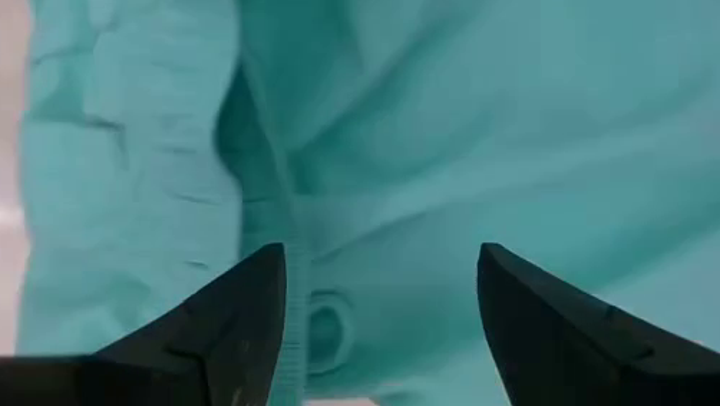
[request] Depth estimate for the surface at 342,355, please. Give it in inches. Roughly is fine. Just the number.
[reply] 8
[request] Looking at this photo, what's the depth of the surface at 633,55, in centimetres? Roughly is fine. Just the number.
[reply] 20
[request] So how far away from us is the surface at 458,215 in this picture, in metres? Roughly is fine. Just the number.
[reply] 0.21
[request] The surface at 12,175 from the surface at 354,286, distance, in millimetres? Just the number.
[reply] 173
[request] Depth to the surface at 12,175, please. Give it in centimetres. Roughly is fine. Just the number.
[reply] 21
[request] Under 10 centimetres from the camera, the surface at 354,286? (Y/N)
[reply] N.
